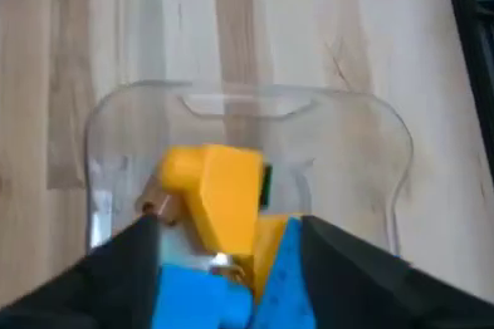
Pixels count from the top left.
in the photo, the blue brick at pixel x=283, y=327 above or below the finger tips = Below.
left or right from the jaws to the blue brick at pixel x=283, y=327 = Right.
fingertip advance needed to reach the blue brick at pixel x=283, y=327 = 0.083 m.
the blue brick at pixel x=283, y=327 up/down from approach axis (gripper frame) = 0.109 m down.
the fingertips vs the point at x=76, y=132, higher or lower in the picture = Lower.
